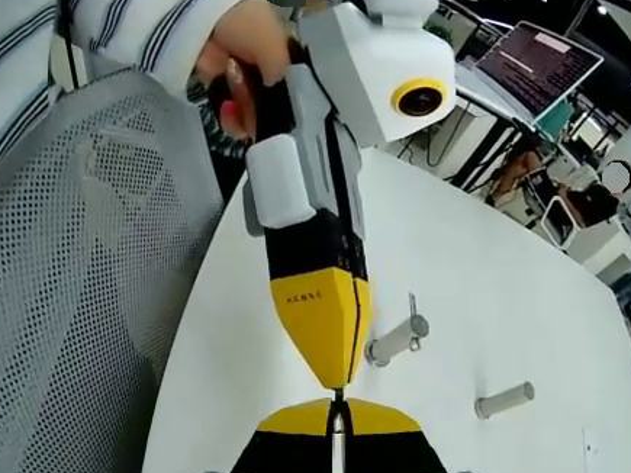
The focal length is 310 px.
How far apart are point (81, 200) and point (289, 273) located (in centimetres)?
15.7

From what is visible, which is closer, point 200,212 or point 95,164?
point 95,164

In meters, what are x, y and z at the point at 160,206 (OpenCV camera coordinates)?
(-0.127, -0.027, 0.230)

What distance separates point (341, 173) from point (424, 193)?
360mm

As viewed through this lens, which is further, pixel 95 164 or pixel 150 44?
pixel 95 164

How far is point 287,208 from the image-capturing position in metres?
0.103

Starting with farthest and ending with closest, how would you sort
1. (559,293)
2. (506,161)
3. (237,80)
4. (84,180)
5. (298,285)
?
(506,161), (559,293), (84,180), (237,80), (298,285)

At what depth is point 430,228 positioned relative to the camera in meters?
0.410

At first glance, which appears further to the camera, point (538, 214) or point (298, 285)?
point (538, 214)

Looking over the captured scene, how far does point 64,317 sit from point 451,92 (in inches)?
10.19

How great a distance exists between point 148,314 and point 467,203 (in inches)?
20.50

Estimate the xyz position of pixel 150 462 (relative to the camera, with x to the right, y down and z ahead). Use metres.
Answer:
(-0.112, 0.145, 0.139)

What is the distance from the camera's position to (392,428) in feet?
0.258

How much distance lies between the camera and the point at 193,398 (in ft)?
0.596

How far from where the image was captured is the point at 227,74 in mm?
137

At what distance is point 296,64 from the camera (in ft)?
0.370

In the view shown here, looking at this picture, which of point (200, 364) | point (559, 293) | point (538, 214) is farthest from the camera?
point (538, 214)

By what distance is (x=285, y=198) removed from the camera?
103 mm

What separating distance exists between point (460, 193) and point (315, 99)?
0.486 metres

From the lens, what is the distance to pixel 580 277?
0.573 metres

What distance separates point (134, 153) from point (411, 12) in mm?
201

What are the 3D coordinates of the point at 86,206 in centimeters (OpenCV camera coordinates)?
(-15.1, -2.4, 16.1)

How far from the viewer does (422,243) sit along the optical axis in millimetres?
383
